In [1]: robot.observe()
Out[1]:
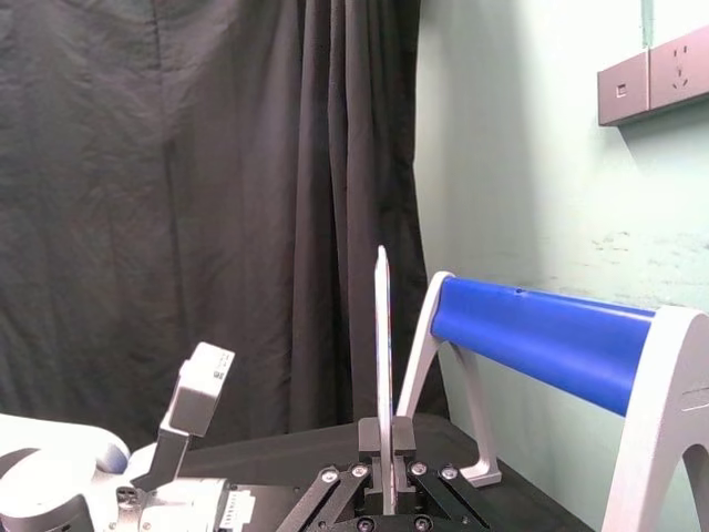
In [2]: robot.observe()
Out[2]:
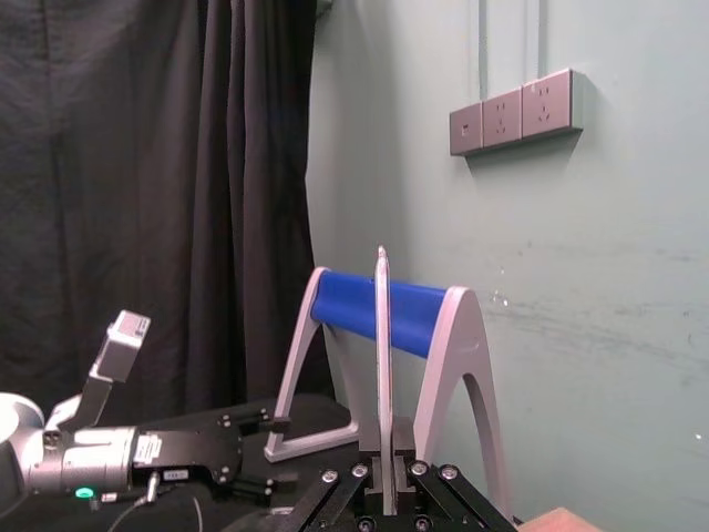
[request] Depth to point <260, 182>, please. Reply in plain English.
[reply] From the viewpoint of this photo, point <260, 182> is 1.006 meters away.
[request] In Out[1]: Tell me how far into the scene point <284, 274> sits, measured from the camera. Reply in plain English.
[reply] Point <284, 274> lies at roughly 1.111 meters from the camera.
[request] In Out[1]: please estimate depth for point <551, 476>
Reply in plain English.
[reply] The distance between the lens and point <551, 476> is 0.899 meters.
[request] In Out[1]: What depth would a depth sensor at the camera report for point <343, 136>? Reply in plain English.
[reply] The estimated depth of point <343, 136> from the camera is 0.961 meters.
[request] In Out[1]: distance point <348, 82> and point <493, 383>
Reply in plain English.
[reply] Going straight from point <348, 82> to point <493, 383> covers 0.775 meters.
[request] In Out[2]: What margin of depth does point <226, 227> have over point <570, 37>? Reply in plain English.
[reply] Depth-wise, point <226, 227> exceeds point <570, 37> by 0.426 meters.
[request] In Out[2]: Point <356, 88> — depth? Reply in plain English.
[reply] The photo places point <356, 88> at a depth of 1.212 meters.
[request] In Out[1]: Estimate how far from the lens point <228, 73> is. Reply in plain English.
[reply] The depth of point <228, 73> is 1.131 meters.
